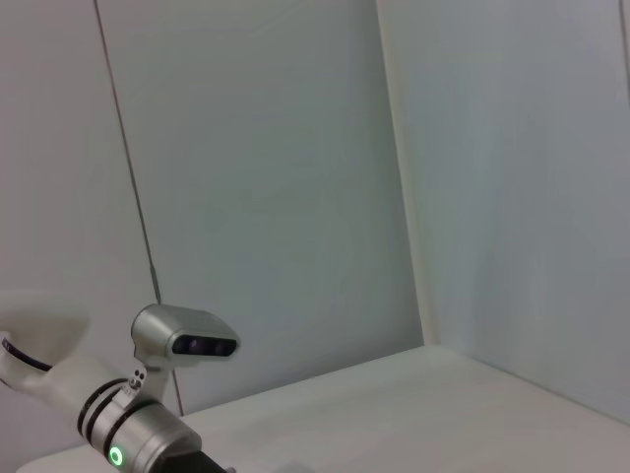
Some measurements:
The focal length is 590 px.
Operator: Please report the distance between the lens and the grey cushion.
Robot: I can't find the grey cushion in this picture.
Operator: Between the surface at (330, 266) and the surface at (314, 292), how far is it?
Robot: 2 in
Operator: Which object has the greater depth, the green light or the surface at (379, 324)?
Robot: the surface at (379, 324)
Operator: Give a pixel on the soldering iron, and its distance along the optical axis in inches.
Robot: No soldering iron in view, so I can't say.
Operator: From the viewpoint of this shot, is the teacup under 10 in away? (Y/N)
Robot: No teacup in view, so I can't say.
